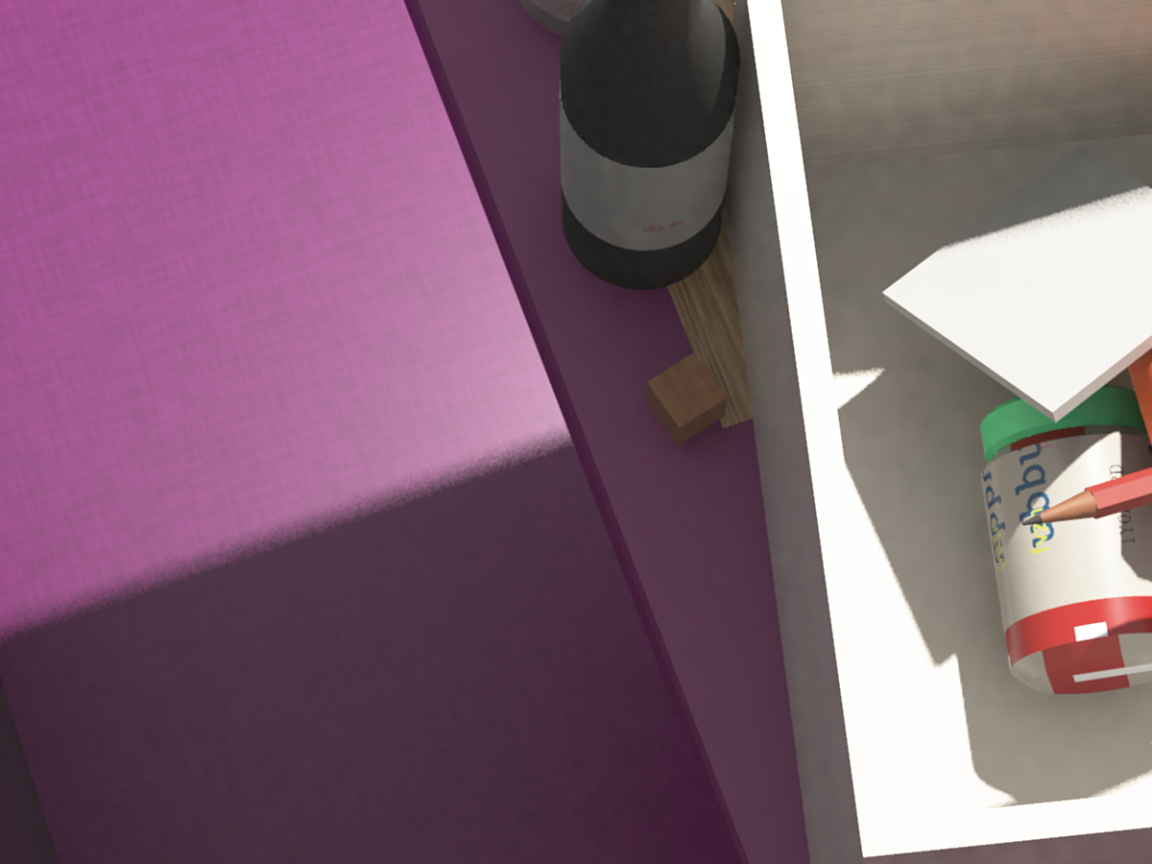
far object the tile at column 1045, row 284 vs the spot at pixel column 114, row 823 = The spot at pixel column 114, row 823
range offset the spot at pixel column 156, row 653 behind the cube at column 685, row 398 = 30 inches
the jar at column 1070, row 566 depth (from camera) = 43 inches
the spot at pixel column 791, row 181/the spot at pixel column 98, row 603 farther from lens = The spot at pixel column 98, row 603
